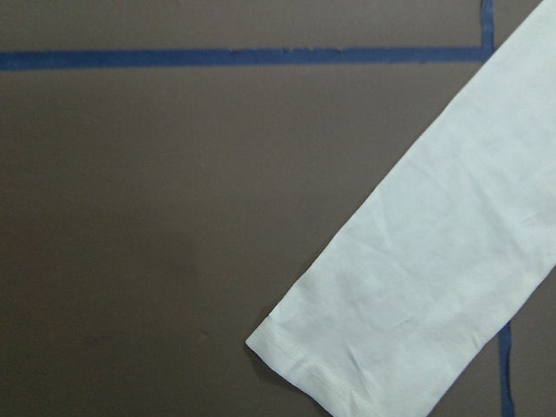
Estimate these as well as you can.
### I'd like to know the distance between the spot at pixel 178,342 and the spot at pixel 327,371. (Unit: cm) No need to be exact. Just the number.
9

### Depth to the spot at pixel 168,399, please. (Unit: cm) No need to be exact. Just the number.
22

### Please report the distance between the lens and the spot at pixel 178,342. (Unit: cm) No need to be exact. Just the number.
22

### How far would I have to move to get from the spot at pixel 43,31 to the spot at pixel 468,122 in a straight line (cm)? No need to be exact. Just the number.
24

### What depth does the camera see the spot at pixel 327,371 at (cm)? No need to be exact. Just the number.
23

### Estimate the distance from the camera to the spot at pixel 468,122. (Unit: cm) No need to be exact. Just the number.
25

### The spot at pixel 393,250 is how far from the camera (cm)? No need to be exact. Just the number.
24

